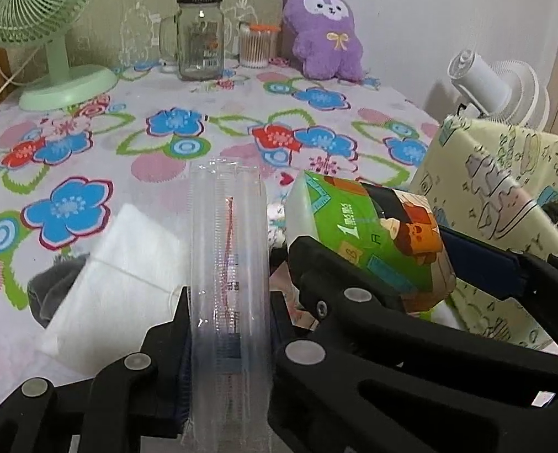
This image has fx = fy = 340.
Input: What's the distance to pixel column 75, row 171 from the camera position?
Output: Approximately 28.7 centimeters.
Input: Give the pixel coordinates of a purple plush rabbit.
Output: column 328, row 33
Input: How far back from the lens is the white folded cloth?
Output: Approximately 13.8 centimeters.
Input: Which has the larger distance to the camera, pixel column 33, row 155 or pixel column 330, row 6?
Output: Pixel column 330, row 6.
